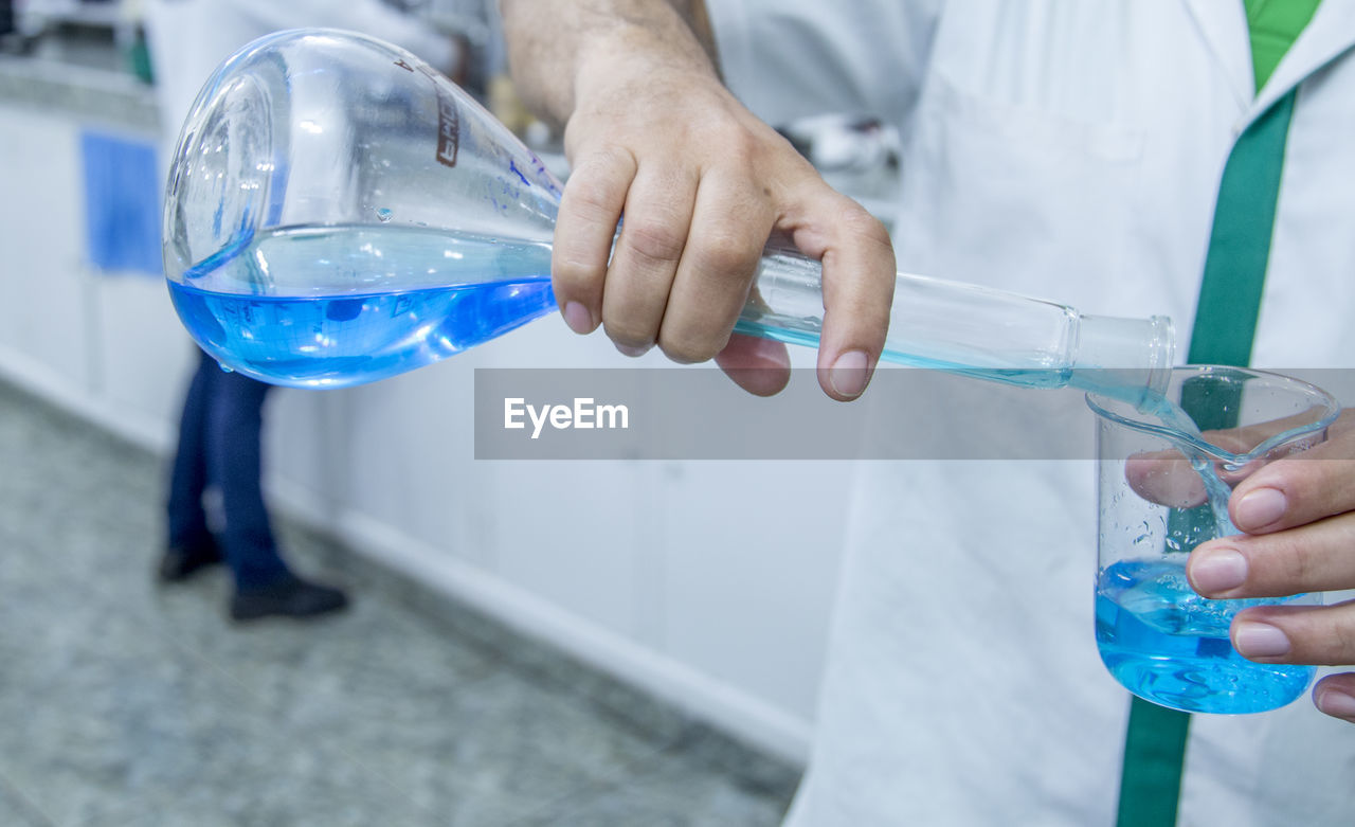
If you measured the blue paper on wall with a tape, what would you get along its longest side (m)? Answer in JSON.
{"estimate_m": 0.32}
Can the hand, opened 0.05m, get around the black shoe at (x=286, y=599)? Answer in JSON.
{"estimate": false}
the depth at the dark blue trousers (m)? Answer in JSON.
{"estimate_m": 3.48}
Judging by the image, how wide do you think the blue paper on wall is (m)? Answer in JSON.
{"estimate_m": 0.17}
